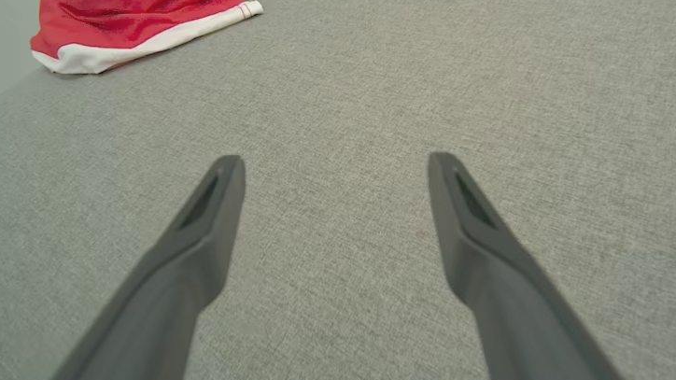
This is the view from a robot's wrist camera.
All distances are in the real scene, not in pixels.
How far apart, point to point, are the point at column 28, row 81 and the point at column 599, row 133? Straight line: 0.470 meters.
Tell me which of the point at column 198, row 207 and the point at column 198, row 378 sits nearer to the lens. The point at column 198, row 207.
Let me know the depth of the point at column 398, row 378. Approximately 0.182 meters.
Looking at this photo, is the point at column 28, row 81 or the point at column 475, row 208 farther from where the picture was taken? The farther one is the point at column 28, row 81.
